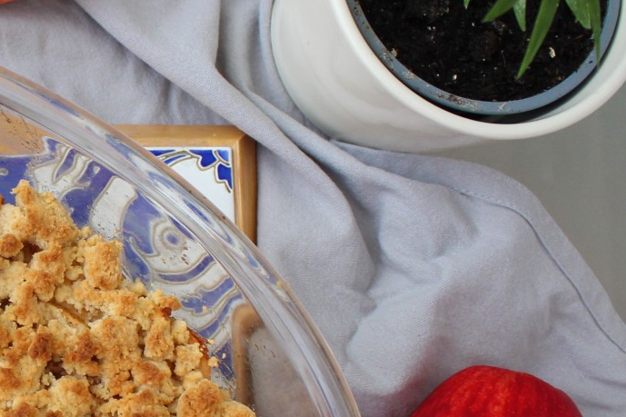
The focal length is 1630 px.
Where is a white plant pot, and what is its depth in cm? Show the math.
Pixel: (364, 78)
Opposite edges: (273, 2), (620, 85)
Size in the image = sqrt((620 - 273)^2 + (85 - 2)^2) = 357 px
Real size ≈ 11.8 cm
Depth = focal length * real size / size in the image = 1630 * 11.8 / 357 = 53.9 cm
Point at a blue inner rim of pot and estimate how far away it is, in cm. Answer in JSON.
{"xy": [405, 73], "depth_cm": 53.3}
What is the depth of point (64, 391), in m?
0.521
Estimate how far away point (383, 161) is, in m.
0.595
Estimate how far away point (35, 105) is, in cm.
55.0
